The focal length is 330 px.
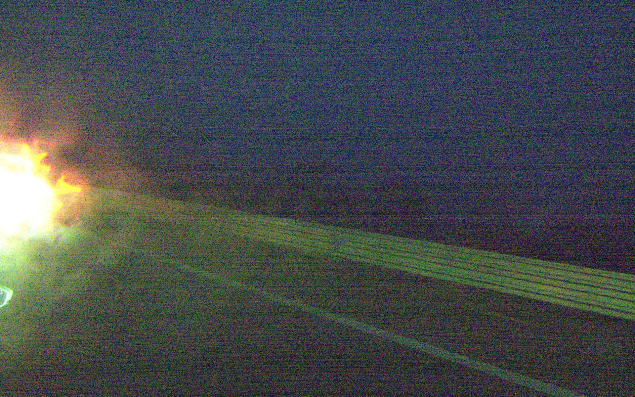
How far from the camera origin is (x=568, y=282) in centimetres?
596

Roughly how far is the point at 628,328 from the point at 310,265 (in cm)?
672

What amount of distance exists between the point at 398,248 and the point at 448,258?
1.14 m

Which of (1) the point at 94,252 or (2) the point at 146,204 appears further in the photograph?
(2) the point at 146,204

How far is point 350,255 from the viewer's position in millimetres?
8397

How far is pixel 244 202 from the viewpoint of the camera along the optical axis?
57.1 m

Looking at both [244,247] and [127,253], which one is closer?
[127,253]

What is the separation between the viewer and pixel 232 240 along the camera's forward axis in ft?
35.5

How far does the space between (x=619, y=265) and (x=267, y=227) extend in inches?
1521

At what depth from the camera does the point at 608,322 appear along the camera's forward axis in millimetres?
6170

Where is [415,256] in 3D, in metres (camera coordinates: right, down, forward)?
(2.19, 1.07, 7.43)

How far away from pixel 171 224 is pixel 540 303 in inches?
472

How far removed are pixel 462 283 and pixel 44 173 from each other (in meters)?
9.47

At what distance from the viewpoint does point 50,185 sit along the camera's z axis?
7512mm

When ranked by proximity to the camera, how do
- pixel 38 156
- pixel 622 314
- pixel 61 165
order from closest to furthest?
pixel 622 314 < pixel 61 165 < pixel 38 156

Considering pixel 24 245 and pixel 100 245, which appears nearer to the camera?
pixel 24 245

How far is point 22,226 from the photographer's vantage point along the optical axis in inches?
273

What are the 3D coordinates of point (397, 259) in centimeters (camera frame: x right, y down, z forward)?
(184, 117, 763)

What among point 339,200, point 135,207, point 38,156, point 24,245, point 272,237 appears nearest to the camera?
point 24,245

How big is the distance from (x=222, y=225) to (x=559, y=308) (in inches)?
368

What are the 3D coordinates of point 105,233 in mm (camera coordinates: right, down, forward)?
(-6277, 741, 9617)

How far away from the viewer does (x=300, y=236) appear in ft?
30.1

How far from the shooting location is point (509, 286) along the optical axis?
6521 mm
